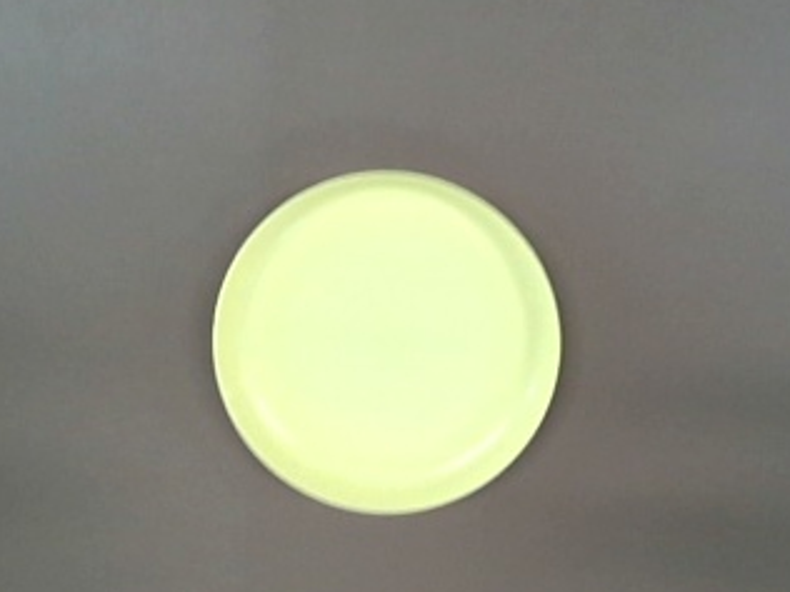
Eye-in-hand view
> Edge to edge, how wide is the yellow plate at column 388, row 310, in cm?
Something like 18.3 cm.
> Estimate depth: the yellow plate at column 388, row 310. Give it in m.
Somewhere near 0.520 m.
